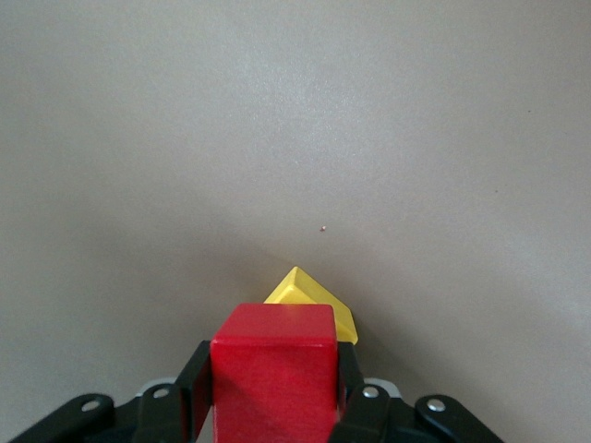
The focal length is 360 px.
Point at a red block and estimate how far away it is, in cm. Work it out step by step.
Location: (273, 351)
Endpoints: (212, 373), (336, 373)
Apparent size = 336 − 212 = 124 px
Actual size ≈ 4.7 cm
Depth = focal length × actual size ÷ apparent size = 360 × 4.7 ÷ 124 = 13.6 cm
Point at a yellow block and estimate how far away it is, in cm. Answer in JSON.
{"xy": [298, 288], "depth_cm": 20.4}
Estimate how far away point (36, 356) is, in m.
0.26
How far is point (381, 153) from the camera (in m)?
0.23
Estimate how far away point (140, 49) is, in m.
0.23
